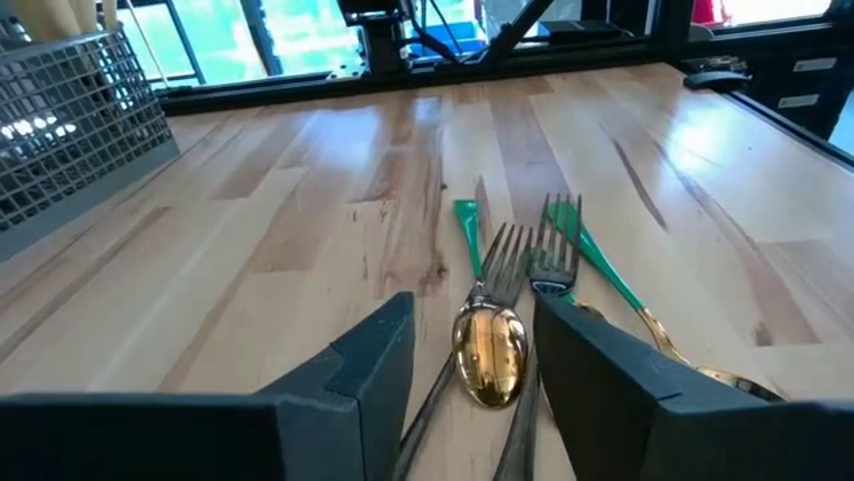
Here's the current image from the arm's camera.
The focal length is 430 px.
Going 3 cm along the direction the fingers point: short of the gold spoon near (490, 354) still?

Yes

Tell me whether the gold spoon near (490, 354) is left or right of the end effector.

Confirmed: right.

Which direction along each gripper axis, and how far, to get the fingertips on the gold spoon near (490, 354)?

It's 1.6 cm right, 5.5 cm down and 6.6 cm forward in the gripper's frame.

